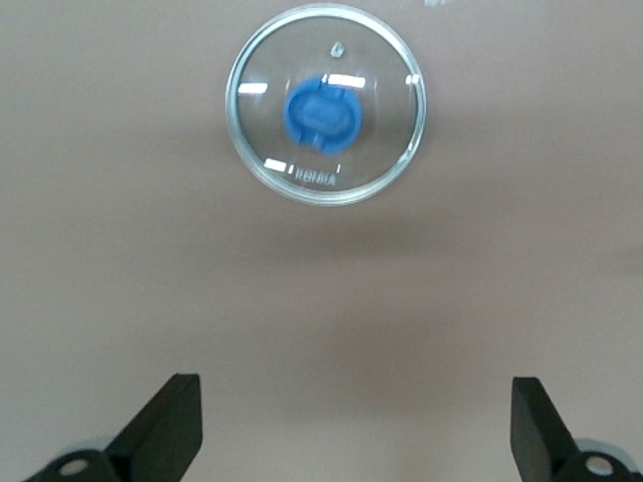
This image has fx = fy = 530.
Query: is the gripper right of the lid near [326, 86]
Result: yes
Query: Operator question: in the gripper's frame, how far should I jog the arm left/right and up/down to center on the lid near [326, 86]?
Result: 42 millimeters left and 120 millimeters up
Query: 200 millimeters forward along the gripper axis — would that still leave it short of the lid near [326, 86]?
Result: yes
